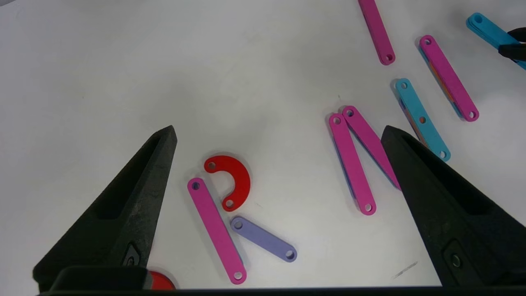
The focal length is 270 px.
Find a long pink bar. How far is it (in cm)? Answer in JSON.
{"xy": [349, 158], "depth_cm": 32.4}
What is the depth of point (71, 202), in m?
0.307
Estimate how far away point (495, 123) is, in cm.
35.3
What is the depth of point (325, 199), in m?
0.328
